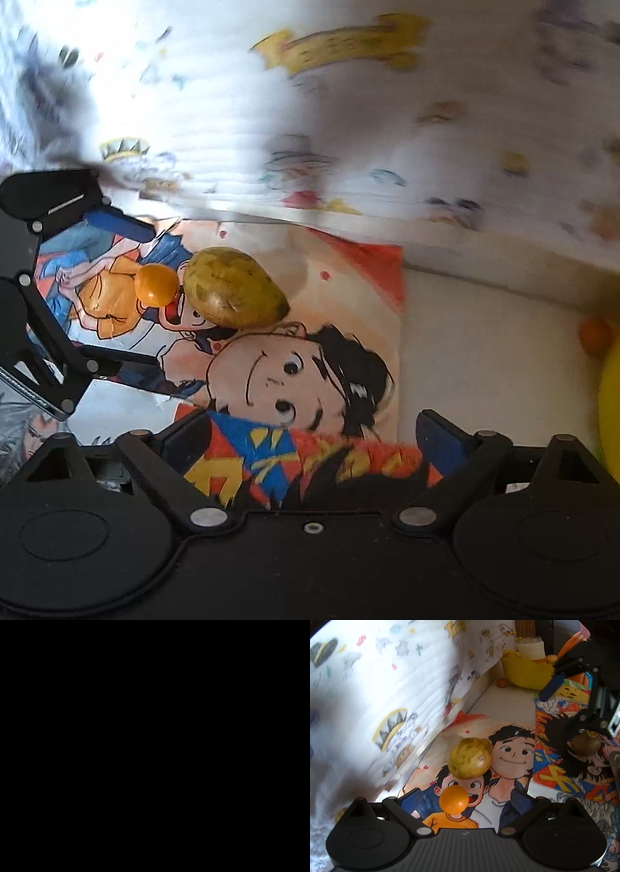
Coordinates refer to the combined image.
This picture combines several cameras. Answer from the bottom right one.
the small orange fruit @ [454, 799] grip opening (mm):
32
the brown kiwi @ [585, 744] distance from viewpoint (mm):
165
